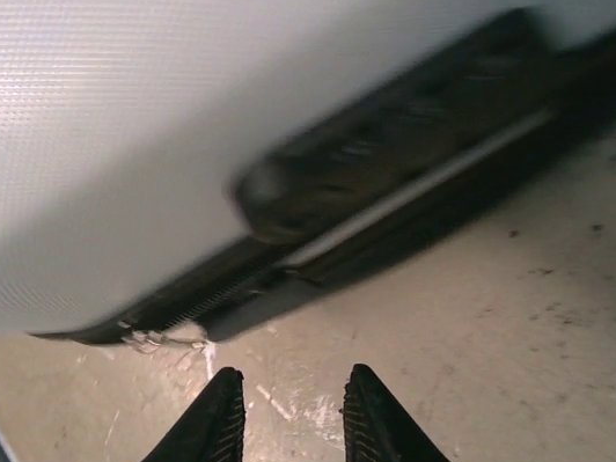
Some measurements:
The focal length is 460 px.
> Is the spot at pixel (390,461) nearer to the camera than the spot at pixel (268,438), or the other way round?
The spot at pixel (390,461).
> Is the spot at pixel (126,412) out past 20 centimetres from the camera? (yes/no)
Yes.
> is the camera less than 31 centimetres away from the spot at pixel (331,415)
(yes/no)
Yes.
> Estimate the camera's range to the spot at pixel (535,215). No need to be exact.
About 24 centimetres.
